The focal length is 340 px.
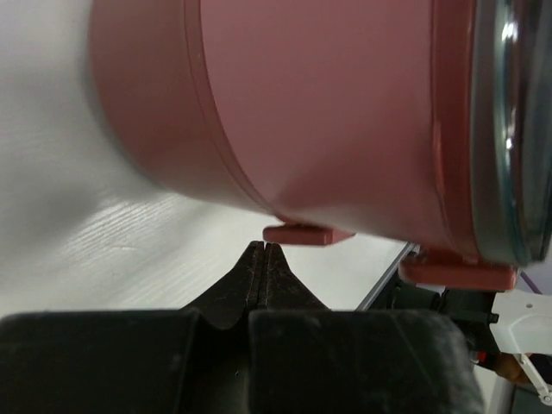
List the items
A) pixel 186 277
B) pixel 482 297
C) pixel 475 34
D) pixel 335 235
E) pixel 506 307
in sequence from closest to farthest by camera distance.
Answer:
1. pixel 475 34
2. pixel 335 235
3. pixel 186 277
4. pixel 506 307
5. pixel 482 297

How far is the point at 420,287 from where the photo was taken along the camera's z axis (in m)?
0.51

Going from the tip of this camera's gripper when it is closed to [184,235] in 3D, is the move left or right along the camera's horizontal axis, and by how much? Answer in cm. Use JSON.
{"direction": "left", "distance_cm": 5.4}

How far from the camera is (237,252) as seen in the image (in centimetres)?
25.2

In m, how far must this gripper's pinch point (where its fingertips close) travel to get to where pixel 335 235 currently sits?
0.03

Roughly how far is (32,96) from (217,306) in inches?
5.23

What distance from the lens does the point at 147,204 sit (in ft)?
0.63

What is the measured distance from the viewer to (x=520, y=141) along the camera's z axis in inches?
3.10

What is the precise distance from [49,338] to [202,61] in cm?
9.6

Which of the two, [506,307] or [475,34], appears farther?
[506,307]

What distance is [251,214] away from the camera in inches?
10.18

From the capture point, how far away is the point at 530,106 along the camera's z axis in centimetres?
7.7

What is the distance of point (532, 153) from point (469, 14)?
38 millimetres

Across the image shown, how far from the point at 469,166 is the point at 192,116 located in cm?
9.1

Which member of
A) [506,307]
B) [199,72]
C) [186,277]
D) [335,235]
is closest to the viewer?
[199,72]

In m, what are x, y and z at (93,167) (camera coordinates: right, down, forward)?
(-0.092, -0.022, 0.166)

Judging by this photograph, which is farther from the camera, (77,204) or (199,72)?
(77,204)

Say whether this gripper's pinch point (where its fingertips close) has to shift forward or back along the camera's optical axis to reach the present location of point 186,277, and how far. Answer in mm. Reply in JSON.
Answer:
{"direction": "forward", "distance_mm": 70}

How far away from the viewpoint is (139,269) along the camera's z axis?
0.19m

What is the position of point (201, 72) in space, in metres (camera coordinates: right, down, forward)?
(-0.025, -0.045, 0.109)

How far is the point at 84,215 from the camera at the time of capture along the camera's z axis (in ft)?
0.54

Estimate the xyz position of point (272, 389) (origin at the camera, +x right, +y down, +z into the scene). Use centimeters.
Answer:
(-0.1, 1.6, 3.1)

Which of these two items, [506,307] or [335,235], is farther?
[506,307]

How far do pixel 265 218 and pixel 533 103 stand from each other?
0.21 metres

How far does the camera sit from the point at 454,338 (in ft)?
0.11

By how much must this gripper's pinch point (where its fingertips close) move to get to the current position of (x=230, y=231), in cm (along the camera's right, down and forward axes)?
(-2.9, -0.2, 9.4)

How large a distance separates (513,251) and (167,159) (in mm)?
133
